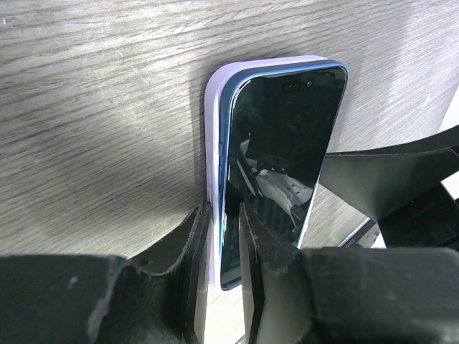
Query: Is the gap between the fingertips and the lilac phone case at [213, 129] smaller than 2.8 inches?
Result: yep
